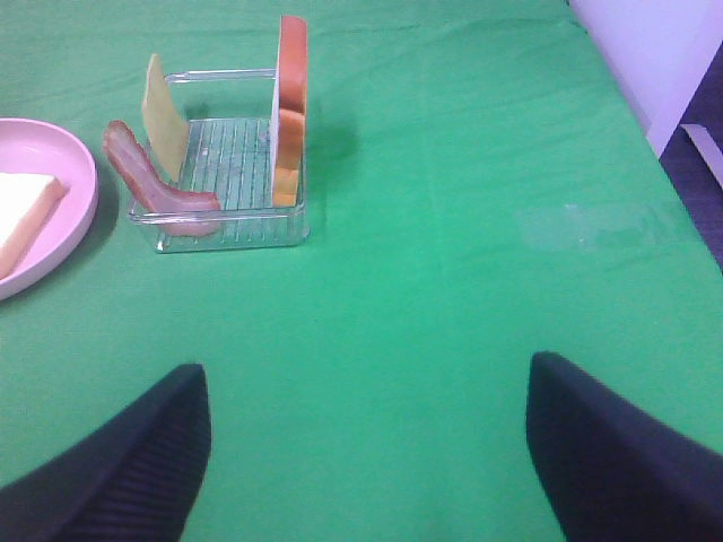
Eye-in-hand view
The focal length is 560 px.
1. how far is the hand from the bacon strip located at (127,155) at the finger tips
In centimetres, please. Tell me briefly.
About 37.3 centimetres.
